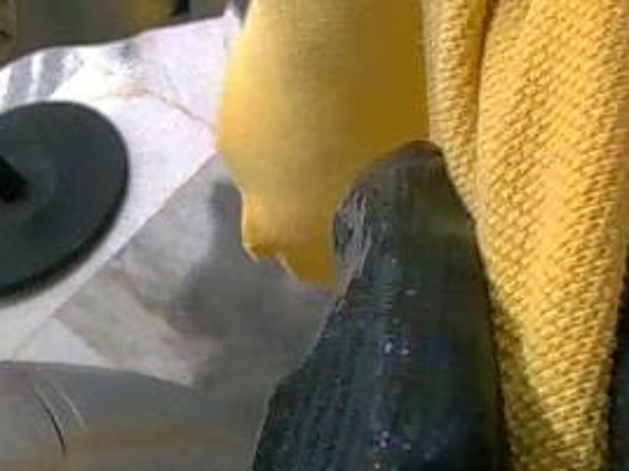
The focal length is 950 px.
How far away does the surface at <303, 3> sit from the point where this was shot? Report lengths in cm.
12.3 centimeters
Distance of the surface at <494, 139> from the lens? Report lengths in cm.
6.7 centimeters
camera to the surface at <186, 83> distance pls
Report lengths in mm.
1316 millimeters
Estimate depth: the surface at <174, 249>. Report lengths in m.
1.186 meters
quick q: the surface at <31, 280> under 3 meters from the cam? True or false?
true
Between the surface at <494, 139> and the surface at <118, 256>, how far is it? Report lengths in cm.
116.3 centimeters
